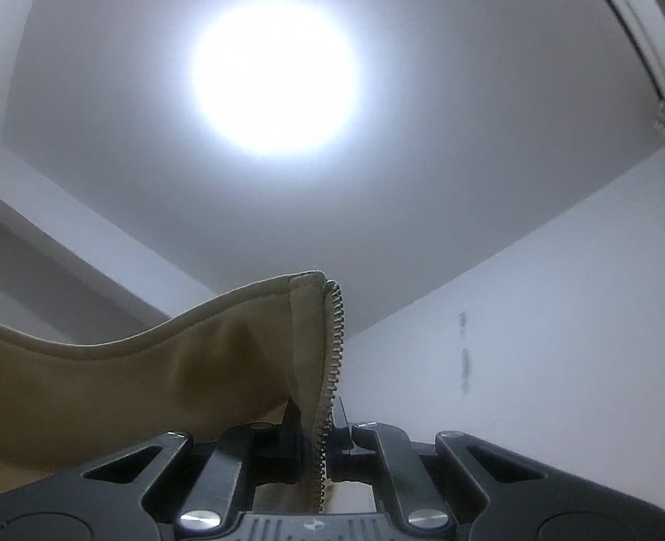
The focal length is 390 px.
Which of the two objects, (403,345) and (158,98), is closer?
(158,98)

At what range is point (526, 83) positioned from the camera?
1504 millimetres

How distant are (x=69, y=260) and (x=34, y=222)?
0.338 meters

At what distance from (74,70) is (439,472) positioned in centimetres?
236.5

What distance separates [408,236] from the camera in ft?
6.914

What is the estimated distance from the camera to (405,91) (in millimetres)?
1627

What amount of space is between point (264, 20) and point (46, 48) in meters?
1.270

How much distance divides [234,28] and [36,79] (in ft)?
4.070

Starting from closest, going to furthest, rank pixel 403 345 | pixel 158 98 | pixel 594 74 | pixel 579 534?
pixel 579 534, pixel 594 74, pixel 158 98, pixel 403 345

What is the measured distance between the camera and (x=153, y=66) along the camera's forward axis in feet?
5.280

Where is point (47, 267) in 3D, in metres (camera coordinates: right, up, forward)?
(-2.014, 0.083, 2.267)

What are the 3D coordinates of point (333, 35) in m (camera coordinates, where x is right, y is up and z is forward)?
(0.011, 1.030, 1.501)

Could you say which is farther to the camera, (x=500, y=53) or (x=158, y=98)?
(x=158, y=98)

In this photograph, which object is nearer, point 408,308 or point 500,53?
point 500,53

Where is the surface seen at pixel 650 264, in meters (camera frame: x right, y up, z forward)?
(1.380, 0.074, 1.297)

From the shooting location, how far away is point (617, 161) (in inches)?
64.57

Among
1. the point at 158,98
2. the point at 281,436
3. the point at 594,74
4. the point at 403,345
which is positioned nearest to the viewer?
the point at 281,436

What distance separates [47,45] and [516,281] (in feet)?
9.340

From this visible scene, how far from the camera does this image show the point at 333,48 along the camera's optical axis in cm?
153.7

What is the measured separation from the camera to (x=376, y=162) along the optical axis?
6.111 ft

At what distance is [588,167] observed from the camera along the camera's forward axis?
5.577 ft

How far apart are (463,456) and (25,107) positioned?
8.795ft

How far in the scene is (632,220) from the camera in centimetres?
149.9
